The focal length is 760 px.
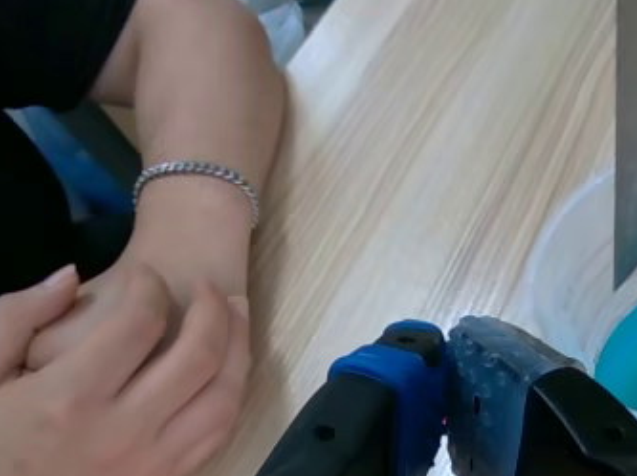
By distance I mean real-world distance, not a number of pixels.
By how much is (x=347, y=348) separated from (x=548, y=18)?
0.227 metres

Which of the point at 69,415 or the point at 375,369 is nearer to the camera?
the point at 375,369

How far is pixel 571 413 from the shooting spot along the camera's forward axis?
8.6 cm

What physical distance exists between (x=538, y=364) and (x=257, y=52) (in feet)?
1.400

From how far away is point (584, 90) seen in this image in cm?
37.0

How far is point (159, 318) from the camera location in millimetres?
306

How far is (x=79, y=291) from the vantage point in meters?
0.337

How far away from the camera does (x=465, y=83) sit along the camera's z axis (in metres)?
0.422

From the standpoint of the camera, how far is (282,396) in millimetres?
331

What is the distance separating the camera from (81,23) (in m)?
0.502

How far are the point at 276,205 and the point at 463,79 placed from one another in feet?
0.412

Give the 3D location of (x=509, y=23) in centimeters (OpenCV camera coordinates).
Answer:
(11.0, -12.3, 43.9)

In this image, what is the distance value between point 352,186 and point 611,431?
0.327 metres

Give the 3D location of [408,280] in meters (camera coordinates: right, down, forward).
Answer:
(0.041, 0.019, 0.342)

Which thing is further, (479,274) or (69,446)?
(479,274)

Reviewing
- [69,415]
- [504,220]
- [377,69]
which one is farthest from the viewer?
[377,69]

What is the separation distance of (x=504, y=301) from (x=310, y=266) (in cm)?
10.9

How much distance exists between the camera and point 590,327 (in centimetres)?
22.3

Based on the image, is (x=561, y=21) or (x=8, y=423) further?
(x=561, y=21)

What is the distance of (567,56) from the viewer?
0.394 meters

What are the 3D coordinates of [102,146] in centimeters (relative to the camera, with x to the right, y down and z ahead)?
(-30.9, -12.9, 113.5)

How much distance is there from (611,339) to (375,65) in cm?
28.6

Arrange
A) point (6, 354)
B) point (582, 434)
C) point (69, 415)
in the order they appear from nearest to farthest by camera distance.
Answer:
point (582, 434) → point (69, 415) → point (6, 354)
